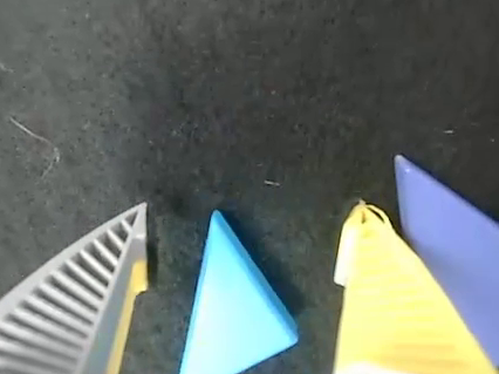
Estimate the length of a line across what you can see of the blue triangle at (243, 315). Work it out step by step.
Actual span ≈ 2.4 cm
Opposite edges: (194, 305), (295, 326)
Span in the image = √((295 − 194)² + (326 − 305)²) = 103 px
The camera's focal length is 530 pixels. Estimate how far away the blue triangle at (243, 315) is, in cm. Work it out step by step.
Depth = focal length × actual span ÷ span in the image = 530 × 2.4 ÷ 103 = 12.3 cm
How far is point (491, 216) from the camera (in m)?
0.11
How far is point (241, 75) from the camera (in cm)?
11.6
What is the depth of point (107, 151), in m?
0.13
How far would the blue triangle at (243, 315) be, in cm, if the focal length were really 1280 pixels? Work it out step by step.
Depth = focal length × actual span ÷ span in the image = 1280 × 2.4 ÷ 103 = 29.8 cm
